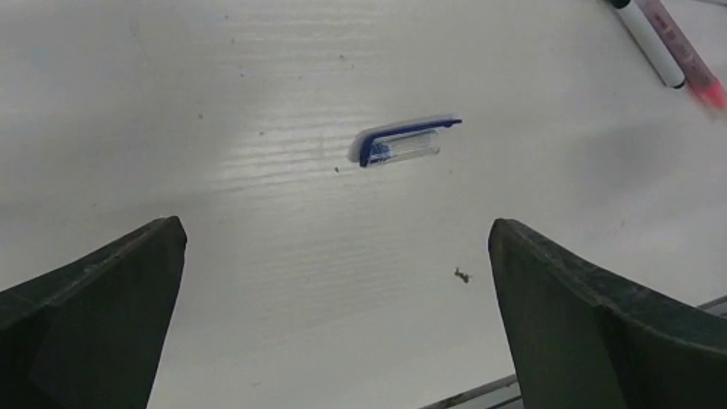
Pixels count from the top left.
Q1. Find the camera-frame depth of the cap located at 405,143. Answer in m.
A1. 0.24 m.

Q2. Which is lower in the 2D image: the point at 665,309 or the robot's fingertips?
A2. The point at 665,309.

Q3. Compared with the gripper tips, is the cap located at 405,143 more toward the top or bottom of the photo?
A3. Top.

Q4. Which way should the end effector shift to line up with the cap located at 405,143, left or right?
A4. Right.

